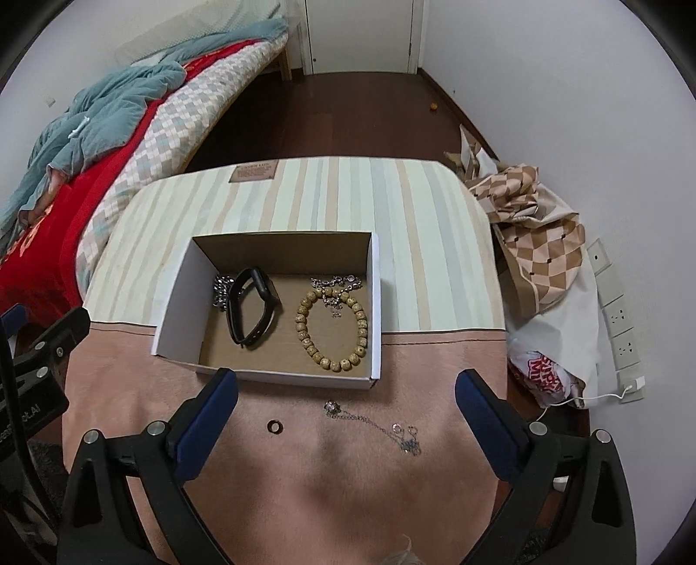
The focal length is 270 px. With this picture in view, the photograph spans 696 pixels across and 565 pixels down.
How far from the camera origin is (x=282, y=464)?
20.3 cm

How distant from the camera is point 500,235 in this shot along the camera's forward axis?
0.59 meters

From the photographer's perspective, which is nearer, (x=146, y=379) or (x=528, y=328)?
(x=146, y=379)

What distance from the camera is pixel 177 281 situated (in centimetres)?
20.8

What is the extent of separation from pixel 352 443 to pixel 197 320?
0.19 metres

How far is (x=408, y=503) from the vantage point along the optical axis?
0.18 m

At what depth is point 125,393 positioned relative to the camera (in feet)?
0.74

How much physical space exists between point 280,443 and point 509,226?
765mm

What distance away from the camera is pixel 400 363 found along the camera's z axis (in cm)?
24.2

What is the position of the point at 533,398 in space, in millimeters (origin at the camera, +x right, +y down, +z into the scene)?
(544, 299, 597)

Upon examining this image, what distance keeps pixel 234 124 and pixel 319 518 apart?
1.76m

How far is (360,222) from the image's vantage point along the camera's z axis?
1.032ft

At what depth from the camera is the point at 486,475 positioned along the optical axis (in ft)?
0.62

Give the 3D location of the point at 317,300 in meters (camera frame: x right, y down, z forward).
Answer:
(-0.029, 0.005, 0.270)

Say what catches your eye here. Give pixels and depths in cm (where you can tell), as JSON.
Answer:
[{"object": "wooden bead bracelet", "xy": [333, 330]}, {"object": "silver bracelet", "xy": [337, 283]}, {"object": "silver chain", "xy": [220, 289]}, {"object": "striped cloth", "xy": [331, 196], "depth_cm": 33.6}, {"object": "open white cardboard box", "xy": [174, 322], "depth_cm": 20.5}, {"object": "dark ring", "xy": [274, 426]}]

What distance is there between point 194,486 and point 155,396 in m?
0.11

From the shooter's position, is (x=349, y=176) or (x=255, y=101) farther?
(x=255, y=101)

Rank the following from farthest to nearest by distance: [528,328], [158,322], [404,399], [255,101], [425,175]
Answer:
1. [255,101]
2. [528,328]
3. [425,175]
4. [404,399]
5. [158,322]
